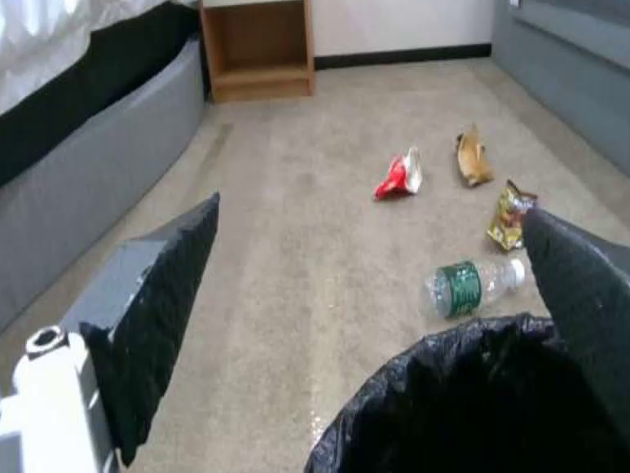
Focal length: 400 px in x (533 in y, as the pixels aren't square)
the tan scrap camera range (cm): 98
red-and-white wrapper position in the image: (398, 176)
